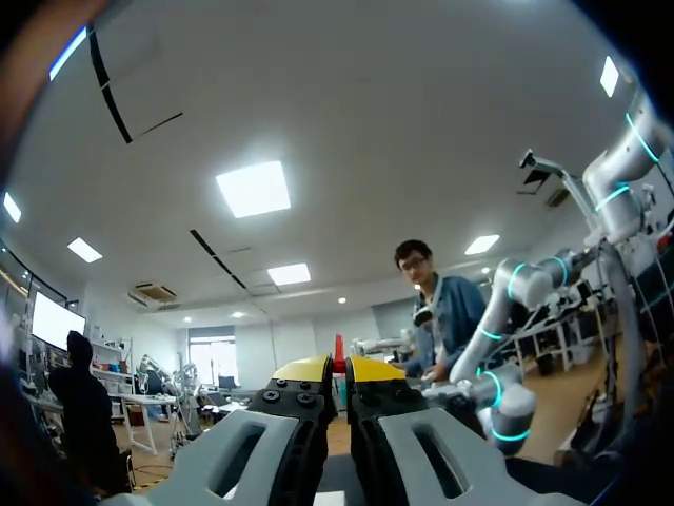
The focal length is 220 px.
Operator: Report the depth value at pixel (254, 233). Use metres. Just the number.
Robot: 2.40
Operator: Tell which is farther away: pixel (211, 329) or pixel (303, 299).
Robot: pixel (211, 329)
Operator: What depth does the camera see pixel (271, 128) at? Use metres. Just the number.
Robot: 1.36
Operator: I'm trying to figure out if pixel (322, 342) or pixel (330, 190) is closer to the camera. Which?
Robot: pixel (330, 190)
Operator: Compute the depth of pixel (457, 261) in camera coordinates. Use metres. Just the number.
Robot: 4.65
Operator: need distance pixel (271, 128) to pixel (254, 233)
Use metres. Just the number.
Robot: 1.32
